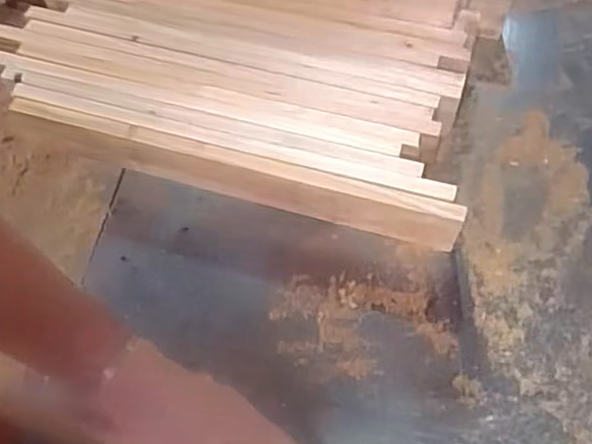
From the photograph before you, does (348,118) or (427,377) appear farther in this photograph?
(348,118)

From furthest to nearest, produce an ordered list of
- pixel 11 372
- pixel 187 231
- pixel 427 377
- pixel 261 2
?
pixel 261 2 → pixel 187 231 → pixel 427 377 → pixel 11 372

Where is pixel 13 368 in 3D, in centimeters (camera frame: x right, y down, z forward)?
(-20.4, 10.6, 45.9)

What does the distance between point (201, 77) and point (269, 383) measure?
1.156 feet

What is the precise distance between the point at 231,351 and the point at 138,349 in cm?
16.2

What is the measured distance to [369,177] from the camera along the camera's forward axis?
65.6cm

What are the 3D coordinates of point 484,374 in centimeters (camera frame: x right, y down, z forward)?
(18.2, 14.7, 61.9)

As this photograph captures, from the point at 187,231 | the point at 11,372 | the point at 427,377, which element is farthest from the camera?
the point at 187,231

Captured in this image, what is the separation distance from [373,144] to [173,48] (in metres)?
0.271

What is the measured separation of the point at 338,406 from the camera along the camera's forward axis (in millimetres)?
609

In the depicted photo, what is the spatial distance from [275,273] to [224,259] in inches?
2.27

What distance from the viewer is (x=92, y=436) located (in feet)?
1.558

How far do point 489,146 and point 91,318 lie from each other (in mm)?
497

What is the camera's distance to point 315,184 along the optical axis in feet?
2.142

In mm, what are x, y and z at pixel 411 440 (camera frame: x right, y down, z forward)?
(106, 202, 590)

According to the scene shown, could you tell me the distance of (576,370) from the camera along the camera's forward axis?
0.620 meters

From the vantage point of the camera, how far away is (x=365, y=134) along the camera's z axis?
2.243 ft

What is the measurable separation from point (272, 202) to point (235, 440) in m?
0.295

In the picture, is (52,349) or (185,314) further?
(185,314)

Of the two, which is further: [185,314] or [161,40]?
[161,40]

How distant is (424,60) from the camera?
0.738 m

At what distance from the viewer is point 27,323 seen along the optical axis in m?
0.466

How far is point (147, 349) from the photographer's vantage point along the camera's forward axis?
0.490m
